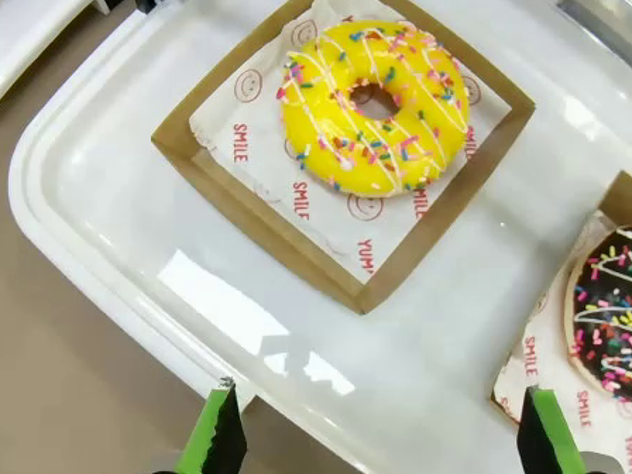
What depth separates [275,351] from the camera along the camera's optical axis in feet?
0.780

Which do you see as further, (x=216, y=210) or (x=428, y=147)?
(x=216, y=210)

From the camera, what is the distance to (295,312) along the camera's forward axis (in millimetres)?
242

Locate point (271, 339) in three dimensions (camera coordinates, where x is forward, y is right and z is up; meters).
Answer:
(0.239, -0.021, -0.048)

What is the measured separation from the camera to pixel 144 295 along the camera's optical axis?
22.7 cm

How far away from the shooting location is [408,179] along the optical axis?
0.230 m

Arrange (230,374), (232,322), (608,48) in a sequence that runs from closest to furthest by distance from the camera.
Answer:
(230,374) < (232,322) < (608,48)

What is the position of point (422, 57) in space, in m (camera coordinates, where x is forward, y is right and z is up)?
(0.233, 0.050, 0.087)

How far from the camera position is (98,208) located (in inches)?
9.66

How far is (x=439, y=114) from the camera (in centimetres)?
23.0

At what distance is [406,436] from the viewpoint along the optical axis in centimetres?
23.1

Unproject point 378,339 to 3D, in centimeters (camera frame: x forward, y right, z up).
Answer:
(24.0, 3.0, -4.9)

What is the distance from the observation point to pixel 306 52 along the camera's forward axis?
0.774ft

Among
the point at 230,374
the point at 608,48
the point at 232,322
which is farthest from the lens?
the point at 608,48

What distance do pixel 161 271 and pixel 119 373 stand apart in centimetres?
5.7

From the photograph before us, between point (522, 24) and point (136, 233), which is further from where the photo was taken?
point (522, 24)

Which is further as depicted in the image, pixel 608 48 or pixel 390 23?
pixel 608 48

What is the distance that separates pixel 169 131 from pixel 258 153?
0.154ft

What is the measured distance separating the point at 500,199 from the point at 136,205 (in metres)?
0.187

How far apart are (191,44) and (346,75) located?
0.093m

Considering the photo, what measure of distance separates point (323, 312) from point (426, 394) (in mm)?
64

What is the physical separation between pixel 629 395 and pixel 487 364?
7.5 centimetres

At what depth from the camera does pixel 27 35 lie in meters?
0.249
